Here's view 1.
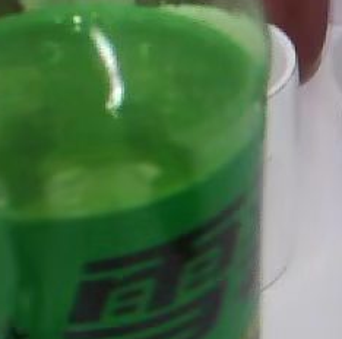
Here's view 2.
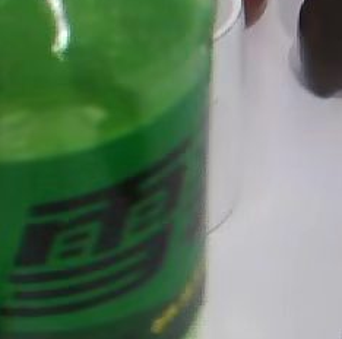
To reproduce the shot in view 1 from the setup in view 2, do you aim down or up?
up
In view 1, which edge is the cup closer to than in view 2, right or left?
right
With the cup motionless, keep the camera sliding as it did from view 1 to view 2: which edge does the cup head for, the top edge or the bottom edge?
the top edge
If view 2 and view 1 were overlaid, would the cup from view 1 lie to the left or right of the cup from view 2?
right
